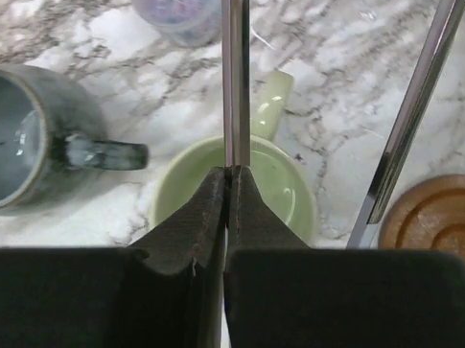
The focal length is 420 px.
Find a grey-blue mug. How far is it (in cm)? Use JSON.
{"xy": [11, 142], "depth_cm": 30.1}
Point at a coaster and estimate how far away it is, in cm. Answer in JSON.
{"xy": [454, 216], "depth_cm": 28.1}
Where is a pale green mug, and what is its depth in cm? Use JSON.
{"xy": [282, 177], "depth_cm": 26.8}
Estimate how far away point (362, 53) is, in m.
0.30
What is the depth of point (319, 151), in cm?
29.9
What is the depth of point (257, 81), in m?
0.30
